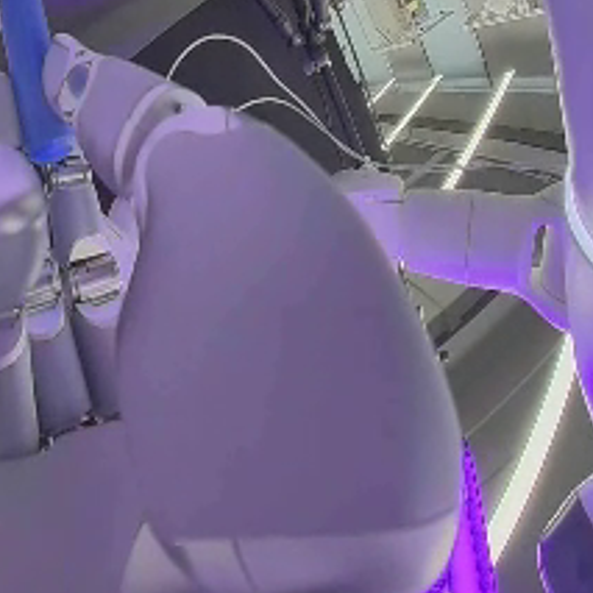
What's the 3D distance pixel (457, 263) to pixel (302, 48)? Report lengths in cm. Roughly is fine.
43 centimetres

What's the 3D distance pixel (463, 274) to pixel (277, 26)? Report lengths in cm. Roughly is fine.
47 centimetres

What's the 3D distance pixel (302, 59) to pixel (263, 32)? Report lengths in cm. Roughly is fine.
9 centimetres

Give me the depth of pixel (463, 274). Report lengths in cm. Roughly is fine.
44 centimetres

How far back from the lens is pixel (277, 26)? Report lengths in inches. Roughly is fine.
24 inches

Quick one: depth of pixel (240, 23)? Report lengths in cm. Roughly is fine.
59 centimetres

